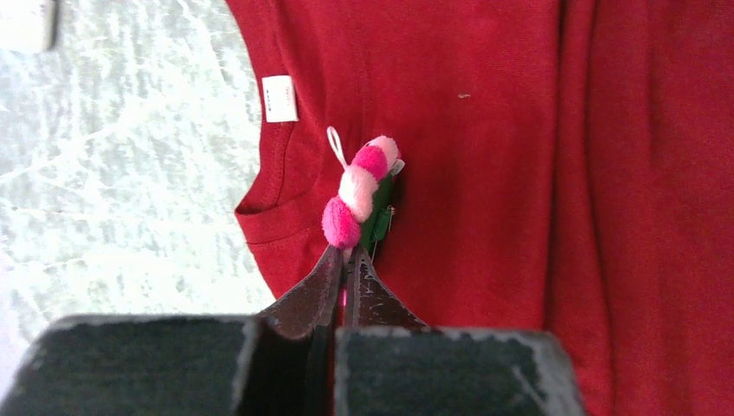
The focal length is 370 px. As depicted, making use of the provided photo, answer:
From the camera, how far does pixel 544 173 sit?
151 mm

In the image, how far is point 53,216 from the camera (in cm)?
36.7

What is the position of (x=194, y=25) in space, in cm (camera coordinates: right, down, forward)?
(-11.6, -12.4, 24.9)

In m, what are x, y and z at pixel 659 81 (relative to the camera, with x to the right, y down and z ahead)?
(0.112, -0.049, 0.141)

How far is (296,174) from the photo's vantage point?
0.207 metres

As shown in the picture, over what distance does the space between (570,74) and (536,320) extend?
10.3 cm

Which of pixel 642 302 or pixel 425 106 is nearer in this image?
pixel 642 302

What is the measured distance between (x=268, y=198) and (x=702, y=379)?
20.7 cm

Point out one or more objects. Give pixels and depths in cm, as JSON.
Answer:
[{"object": "brooch", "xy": [357, 188], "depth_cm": 13.0}, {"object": "red T-shirt", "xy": [485, 174], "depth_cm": 17.2}, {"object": "white label", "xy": [280, 98], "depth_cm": 21.8}]

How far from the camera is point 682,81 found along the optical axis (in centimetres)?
13.8

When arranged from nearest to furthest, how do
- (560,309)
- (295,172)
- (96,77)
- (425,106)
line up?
1. (560,309)
2. (425,106)
3. (295,172)
4. (96,77)

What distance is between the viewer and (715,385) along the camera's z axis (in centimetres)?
14.7

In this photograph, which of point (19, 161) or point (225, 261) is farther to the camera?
point (19, 161)

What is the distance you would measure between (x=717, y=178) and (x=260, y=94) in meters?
0.220

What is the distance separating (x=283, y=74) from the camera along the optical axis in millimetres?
217

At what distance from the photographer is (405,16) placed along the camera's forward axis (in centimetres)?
17.9

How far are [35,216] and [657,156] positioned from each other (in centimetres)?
51.7

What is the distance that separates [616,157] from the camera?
0.134 metres
